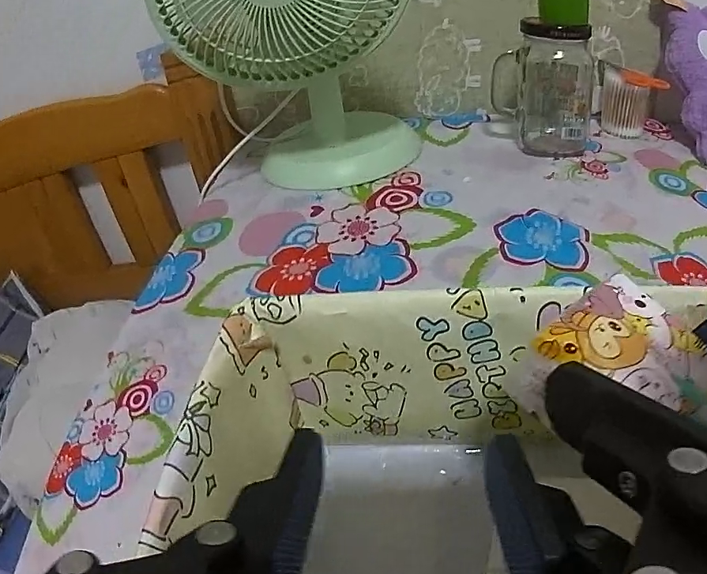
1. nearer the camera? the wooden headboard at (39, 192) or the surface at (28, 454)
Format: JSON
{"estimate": "surface at (28, 454)"}
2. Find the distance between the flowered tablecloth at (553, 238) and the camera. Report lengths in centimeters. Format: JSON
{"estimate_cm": 34.3}
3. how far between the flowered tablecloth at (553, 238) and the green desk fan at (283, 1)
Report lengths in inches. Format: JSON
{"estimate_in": 10.5}
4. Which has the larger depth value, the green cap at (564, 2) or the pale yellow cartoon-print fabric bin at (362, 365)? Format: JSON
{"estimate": "green cap"}
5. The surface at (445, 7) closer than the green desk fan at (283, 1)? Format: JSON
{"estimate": false}
